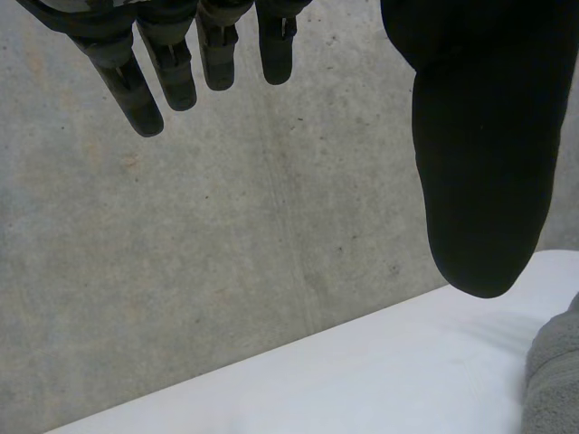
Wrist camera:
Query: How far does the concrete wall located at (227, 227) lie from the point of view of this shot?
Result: roughly 66.6 cm
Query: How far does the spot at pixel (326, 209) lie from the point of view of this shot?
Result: roughly 72.3 cm
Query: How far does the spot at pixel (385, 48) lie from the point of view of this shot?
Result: roughly 75.1 cm
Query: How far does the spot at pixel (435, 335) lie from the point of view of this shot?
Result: roughly 61.2 cm
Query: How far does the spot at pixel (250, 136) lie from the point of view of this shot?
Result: roughly 67.3 cm
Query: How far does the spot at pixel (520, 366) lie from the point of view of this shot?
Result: roughly 48.8 cm
